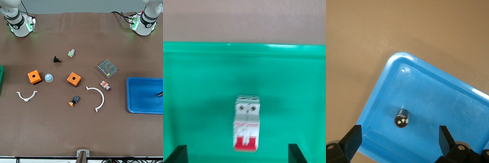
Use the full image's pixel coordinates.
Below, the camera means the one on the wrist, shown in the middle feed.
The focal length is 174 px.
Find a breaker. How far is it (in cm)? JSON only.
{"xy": [246, 129], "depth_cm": 24.7}
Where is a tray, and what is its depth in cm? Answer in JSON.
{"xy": [315, 92], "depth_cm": 29.5}
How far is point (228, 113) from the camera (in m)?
0.311
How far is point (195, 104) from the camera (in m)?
0.307
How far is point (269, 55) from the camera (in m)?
0.272
